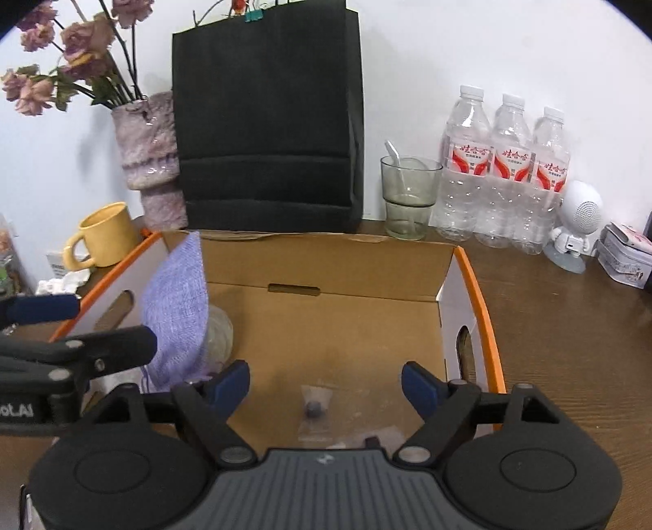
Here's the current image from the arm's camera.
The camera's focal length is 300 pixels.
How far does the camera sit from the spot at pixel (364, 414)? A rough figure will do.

21 cm.

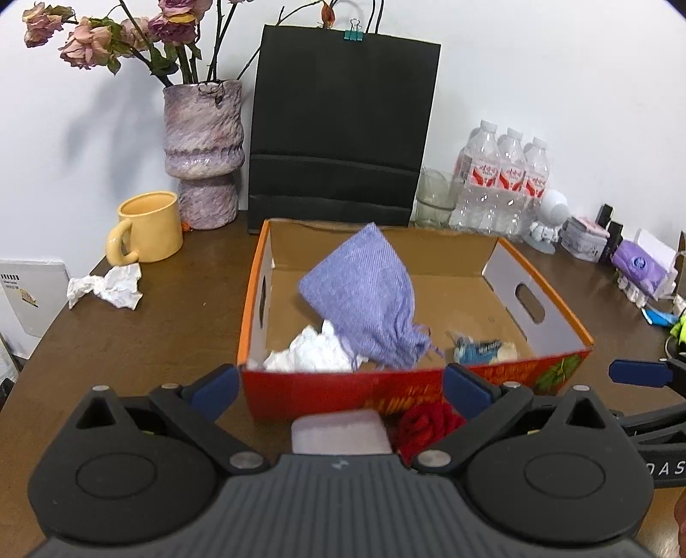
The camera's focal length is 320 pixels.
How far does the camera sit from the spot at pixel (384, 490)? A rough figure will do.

5 cm.

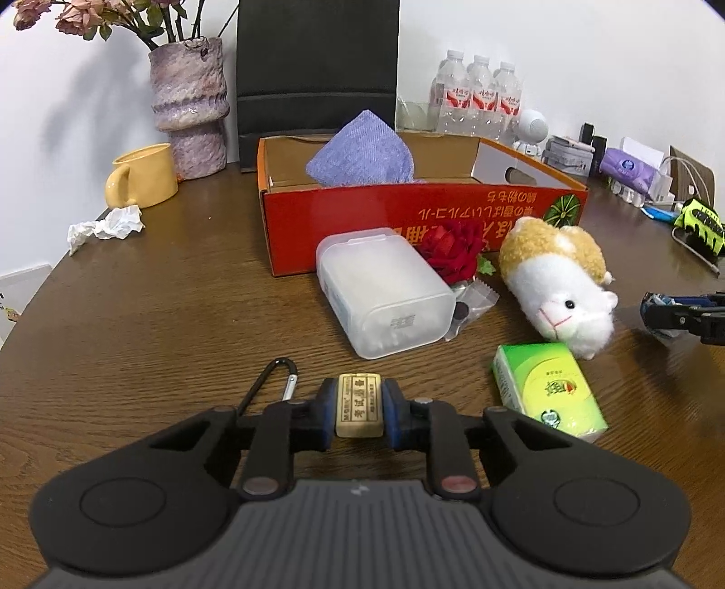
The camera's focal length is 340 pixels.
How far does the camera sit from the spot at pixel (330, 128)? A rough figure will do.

49 cm.

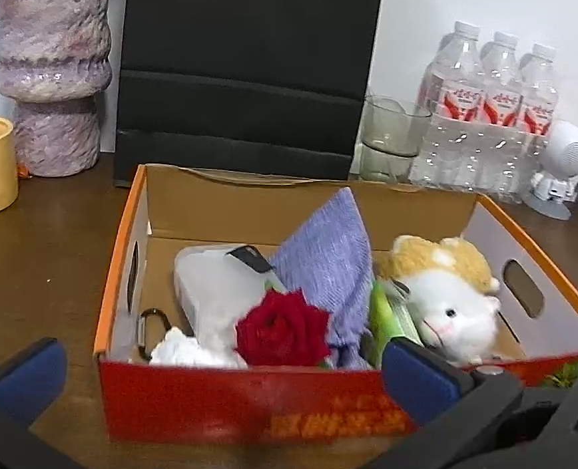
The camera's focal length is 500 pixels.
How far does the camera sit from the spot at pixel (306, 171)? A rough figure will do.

53 cm.

